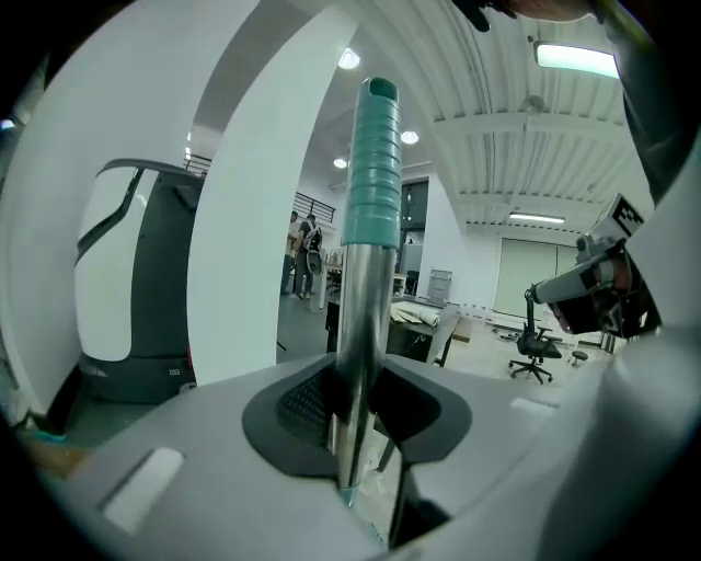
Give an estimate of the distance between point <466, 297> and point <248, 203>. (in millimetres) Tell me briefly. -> The estimated distance from point <248, 203> to point <466, 297> is 5367 mm.
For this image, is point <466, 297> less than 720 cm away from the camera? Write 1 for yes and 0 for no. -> 1
